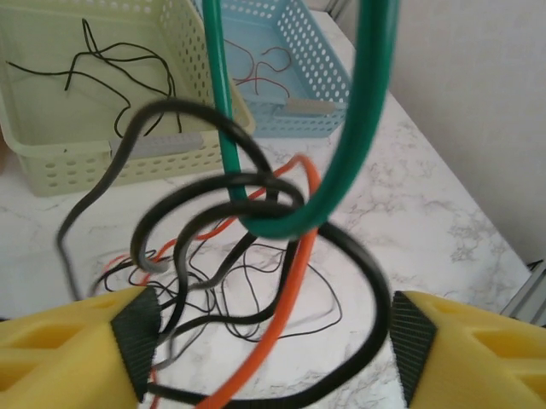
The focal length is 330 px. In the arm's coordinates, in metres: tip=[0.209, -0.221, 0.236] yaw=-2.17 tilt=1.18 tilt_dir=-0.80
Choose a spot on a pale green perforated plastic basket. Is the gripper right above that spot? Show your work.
Pale green perforated plastic basket: at (60, 131)
Where the gripper would land: (152, 388)
Gap right in the picture ≈ -0.141 m
Gap up in the picture ≈ 0.221 m
Picture right, in the arm's axes = (cos(yaw), sin(yaw)) = (cos(-2.17), sin(-2.17)) = (-0.564, -0.826)
Picture up, in the arm's axes = (-sin(yaw), cos(yaw)) = (0.826, -0.564)
Move = gap right · picture right + gap up · picture up = -0.141 · (-0.564, -0.826) + 0.221 · (0.826, -0.564) = (0.262, -0.008) m
Target = tip + move = (0.209, -0.221) + (0.262, -0.008) = (0.471, -0.229) m
Distance to move = √(0.262² + (-0.008)²) = 0.262 m
Lined up (within 0.02 m)? 0.262 ≥ 0.02, so no
